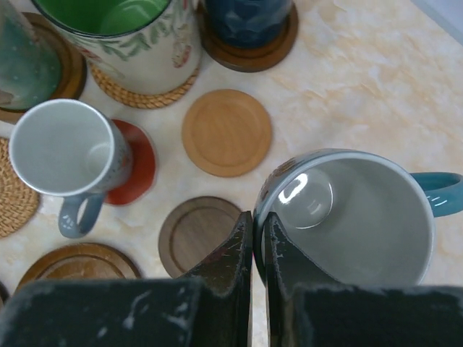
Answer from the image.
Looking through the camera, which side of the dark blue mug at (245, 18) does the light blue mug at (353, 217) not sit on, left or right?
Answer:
left
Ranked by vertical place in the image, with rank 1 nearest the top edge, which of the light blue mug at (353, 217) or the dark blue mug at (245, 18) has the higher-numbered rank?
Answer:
the light blue mug
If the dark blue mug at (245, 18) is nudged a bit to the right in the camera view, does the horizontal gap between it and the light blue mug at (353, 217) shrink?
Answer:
yes
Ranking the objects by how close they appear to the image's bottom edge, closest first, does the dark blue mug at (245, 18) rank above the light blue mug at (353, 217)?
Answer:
no
